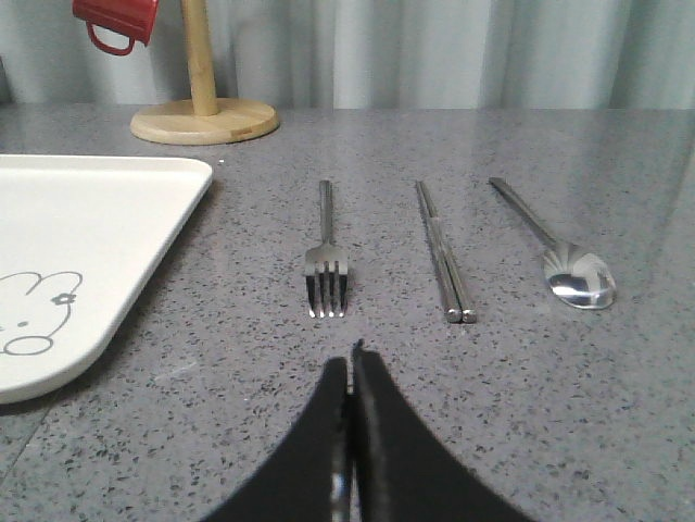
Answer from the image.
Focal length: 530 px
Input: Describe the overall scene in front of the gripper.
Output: A speckled grey countertop holds a metal fork, a pair of metal chopsticks and a metal spoon laid out side by side. A white tray with a cartoon animal drawing sits on the left, and a wooden stand with a red mug hanging from it is at the back. The dark gripper reaches in from the bottom of the view.
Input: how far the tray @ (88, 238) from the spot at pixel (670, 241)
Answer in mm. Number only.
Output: 369
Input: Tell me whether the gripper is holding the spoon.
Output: No, it isn't.
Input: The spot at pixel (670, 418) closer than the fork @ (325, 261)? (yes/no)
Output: yes
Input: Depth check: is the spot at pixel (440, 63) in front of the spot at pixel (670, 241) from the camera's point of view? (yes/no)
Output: no
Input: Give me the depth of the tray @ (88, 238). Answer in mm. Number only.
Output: 337
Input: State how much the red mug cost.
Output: The photo can't tell me its price.
